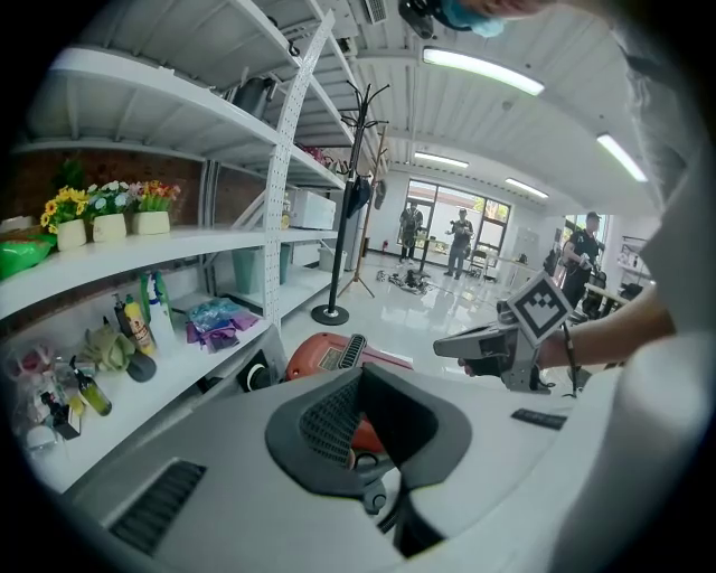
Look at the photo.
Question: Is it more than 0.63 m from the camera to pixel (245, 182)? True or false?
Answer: true

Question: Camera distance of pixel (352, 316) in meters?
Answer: around 1.35 m

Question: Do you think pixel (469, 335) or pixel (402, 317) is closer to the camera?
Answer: pixel (469, 335)

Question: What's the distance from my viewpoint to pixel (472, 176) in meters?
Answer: around 3.96 m

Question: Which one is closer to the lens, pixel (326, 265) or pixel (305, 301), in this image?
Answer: pixel (305, 301)

